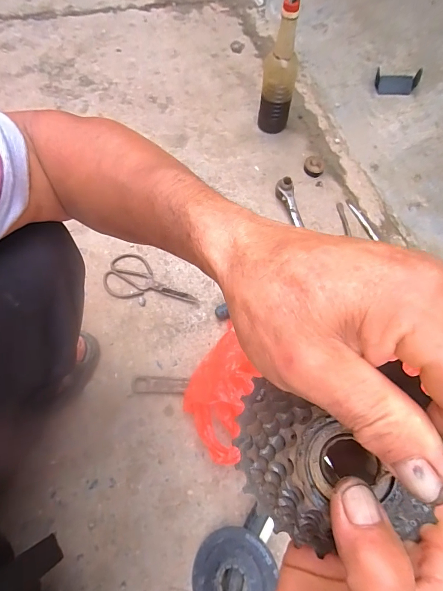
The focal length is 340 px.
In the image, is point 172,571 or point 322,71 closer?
point 172,571

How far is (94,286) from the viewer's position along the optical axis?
0.709 m

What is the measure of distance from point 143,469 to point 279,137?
84.3 cm

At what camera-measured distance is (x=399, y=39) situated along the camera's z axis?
36.97 inches

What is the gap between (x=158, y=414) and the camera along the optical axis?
609 millimetres

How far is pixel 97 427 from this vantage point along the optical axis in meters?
0.593

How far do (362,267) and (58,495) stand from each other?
0.629 m

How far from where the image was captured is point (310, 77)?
0.992m

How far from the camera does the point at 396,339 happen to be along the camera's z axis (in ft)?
0.380

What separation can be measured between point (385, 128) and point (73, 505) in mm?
1052

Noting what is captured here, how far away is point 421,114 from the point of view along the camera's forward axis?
0.844 metres

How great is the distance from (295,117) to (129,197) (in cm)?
87.4

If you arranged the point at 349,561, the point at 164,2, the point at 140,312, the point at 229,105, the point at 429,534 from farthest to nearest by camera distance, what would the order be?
the point at 164,2 → the point at 229,105 → the point at 140,312 → the point at 429,534 → the point at 349,561

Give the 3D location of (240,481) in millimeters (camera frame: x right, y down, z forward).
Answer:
(31, 308, 568)

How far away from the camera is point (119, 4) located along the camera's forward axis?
1.135m

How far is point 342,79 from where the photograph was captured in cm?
95.6

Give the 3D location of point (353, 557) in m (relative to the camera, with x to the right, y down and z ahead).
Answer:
(0.049, 0.098, 0.127)

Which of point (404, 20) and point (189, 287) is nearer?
point (189, 287)

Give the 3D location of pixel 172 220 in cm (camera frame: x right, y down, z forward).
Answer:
(-2.7, -4.1, 18.8)

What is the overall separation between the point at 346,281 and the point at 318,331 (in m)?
0.020

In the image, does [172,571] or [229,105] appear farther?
[229,105]

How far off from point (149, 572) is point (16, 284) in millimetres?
508

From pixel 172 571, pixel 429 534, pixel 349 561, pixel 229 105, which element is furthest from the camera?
pixel 229 105
